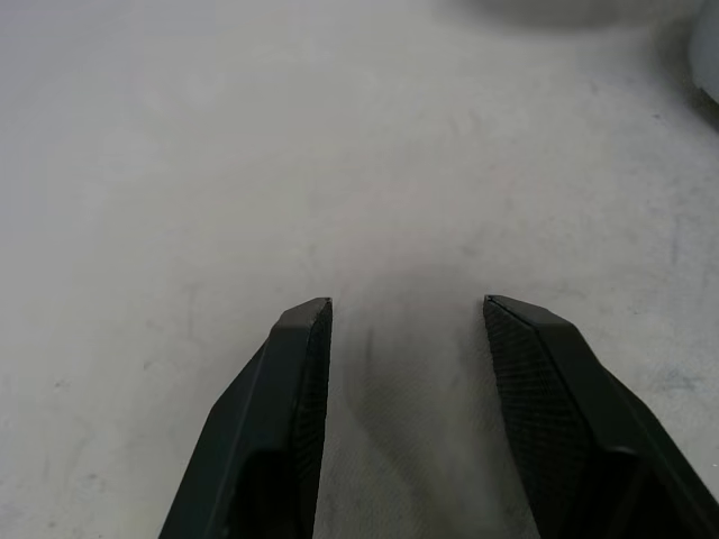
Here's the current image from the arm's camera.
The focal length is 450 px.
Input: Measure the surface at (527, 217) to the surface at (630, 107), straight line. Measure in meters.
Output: Somewhere around 0.053 meters.
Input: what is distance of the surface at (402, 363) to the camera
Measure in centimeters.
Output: That's 10.5 centimeters.
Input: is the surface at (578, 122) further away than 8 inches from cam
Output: no
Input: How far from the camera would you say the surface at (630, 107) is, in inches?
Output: 5.3 inches, roughly.
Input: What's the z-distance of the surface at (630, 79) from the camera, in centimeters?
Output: 14.0 centimeters from the camera.
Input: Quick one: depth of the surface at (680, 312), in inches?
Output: Approximately 4.0 inches.
